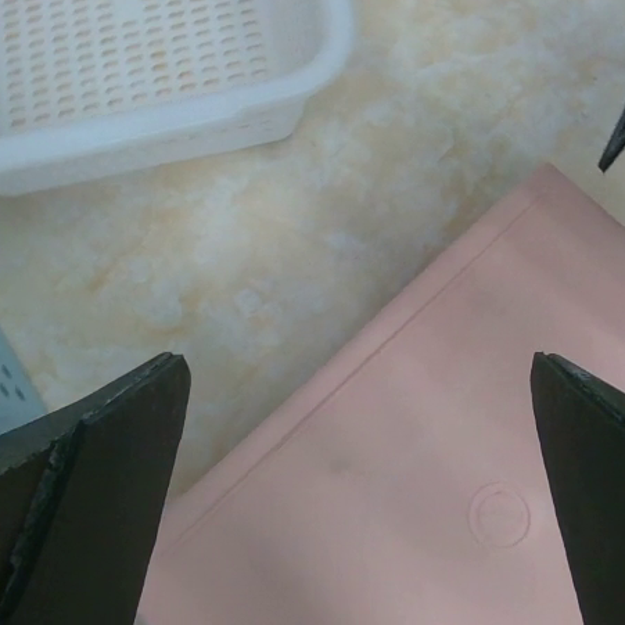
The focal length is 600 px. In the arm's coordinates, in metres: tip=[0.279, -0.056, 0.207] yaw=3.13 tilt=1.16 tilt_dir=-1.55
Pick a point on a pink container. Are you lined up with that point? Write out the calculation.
Pink container: at (370, 520)
Spot straight below the gripper: (374, 412)
Error right in the picture ≈ -0.002 m
Error up in the picture ≈ -0.042 m
Picture right, in the arm's axes = (cos(yaw), sin(yaw)) = (cos(3.13), sin(3.13)) = (-1.000, 0.012)
Picture up, in the arm's axes = (-sin(yaw), cos(yaw)) = (-0.012, -1.000)
Move = error right × picture right + error up × picture up = -0.002 × (-1.000, 0.012) + (-0.042) × (-0.012, -1.000) = (0.003, 0.042) m
New position = tip + move = (0.279, -0.056) + (0.003, 0.042) = (0.282, -0.014) m
Distance to move = √(0.003² + 0.042²) = 0.042 m
Lined up (within 0.02 m)? 0.042 ≥ 0.02, so no
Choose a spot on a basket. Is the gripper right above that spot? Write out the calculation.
Basket: at (3, 76)
Spot straight below the gripper: (374, 412)
Error right in the picture ≈ -0.250 m
Error up in the picture ≈ 0.228 m
Picture right, in the arm's axes = (cos(yaw), sin(yaw)) = (cos(3.13), sin(3.13)) = (-1.000, 0.012)
Picture up, in the arm's axes = (-sin(yaw), cos(yaw)) = (-0.012, -1.000)
Move = error right × picture right + error up × picture up = -0.250 × (-1.000, 0.012) + 0.228 × (-0.012, -1.000) = (0.247, -0.231) m
New position = tip + move = (0.279, -0.056) + (0.247, -0.231) = (0.526, -0.287) m
Distance to move = √(0.247² + (-0.231)²) = 0.338 m
Lined up (within 0.02 m)? 0.338 ≥ 0.02, so no
